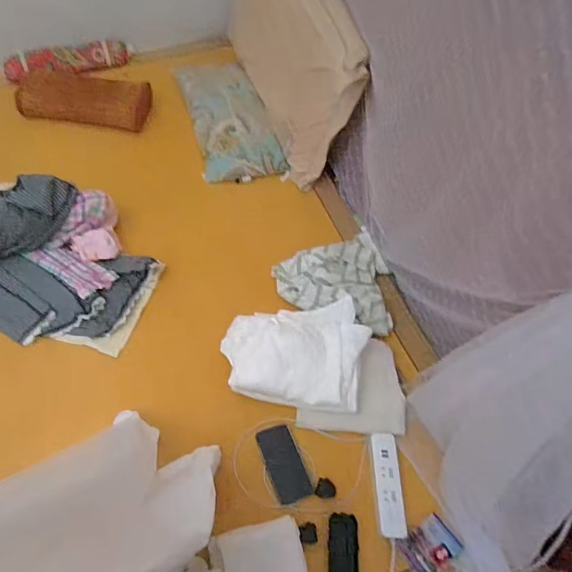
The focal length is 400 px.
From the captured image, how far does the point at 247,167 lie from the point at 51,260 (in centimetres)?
58.1

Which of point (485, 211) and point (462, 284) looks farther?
point (462, 284)

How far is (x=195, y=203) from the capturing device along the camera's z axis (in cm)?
132.2

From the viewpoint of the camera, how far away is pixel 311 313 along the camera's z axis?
0.915 meters

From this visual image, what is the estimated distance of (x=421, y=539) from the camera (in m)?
0.728

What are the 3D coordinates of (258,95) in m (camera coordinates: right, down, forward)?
(-0.096, -0.568, 1.296)

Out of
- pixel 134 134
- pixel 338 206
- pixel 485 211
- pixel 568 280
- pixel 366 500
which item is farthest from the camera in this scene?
pixel 134 134

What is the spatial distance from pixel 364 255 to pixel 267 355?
0.374m

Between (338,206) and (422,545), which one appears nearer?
(422,545)

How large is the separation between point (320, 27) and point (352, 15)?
0.104 metres

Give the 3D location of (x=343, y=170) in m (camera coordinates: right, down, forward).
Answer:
(0.144, -0.301, 1.152)

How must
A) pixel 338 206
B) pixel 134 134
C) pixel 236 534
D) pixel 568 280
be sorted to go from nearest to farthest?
pixel 568 280
pixel 236 534
pixel 338 206
pixel 134 134

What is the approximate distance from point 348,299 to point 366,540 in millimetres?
472

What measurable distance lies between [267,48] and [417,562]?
4.289 feet

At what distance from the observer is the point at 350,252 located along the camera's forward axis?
103.0cm

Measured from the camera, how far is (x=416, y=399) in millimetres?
803

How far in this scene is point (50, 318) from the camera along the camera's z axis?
875 millimetres

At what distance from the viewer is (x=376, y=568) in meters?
0.685

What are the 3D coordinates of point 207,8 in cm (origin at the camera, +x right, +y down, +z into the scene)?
(-28.6, -94.5, 148.4)

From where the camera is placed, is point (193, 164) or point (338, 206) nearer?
point (338, 206)

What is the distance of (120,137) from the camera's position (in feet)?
4.203

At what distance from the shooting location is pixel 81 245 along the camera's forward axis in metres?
0.962

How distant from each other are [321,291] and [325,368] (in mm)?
186
